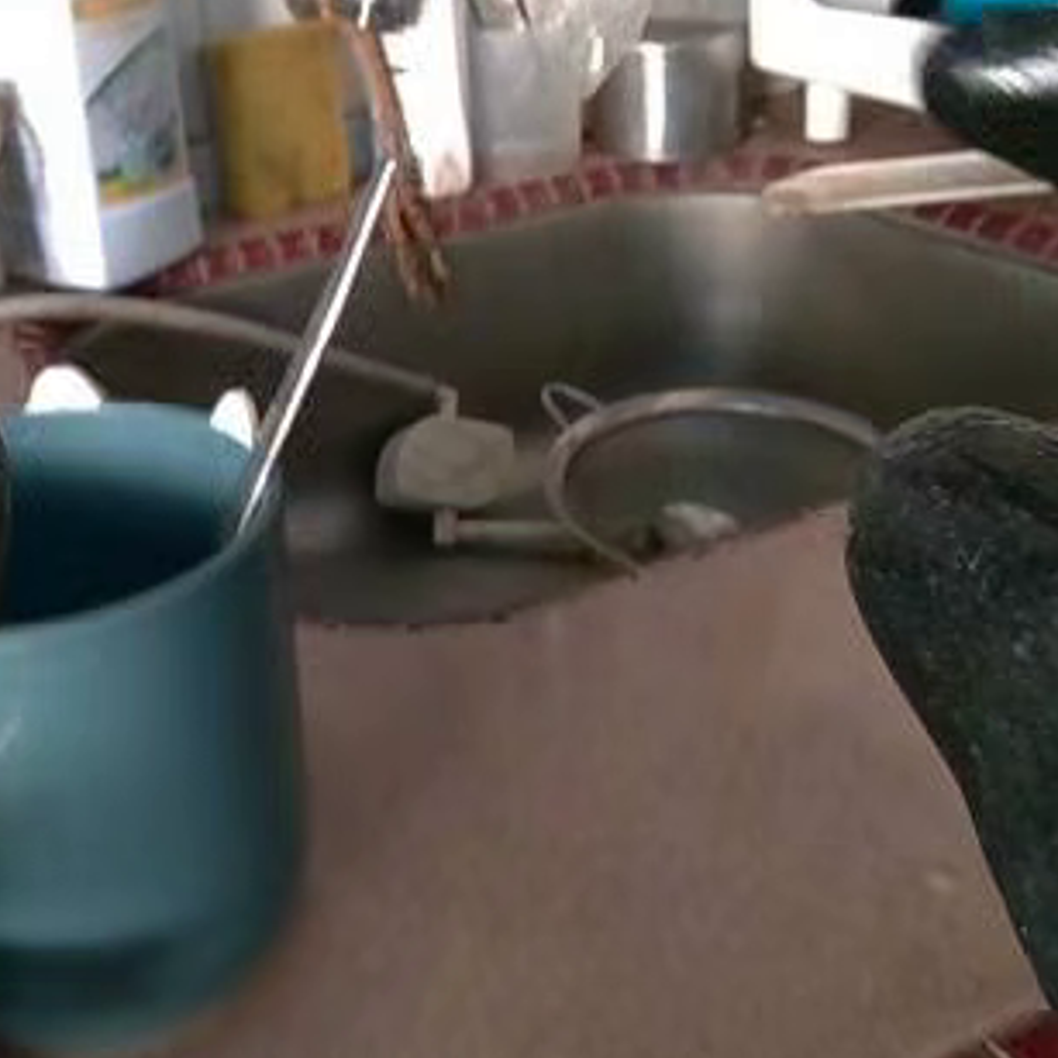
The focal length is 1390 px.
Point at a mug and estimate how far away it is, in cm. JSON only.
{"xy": [108, 711], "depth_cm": 20.6}
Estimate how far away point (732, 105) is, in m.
0.746
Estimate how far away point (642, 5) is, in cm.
62.5
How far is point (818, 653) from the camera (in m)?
0.328
